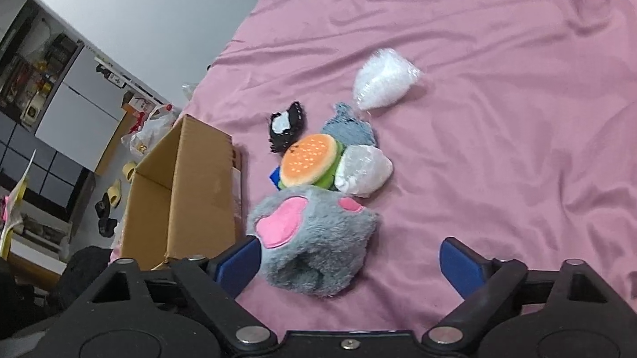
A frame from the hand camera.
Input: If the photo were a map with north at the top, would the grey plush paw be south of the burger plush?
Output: Yes
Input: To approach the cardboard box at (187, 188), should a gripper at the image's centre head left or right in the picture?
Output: Left
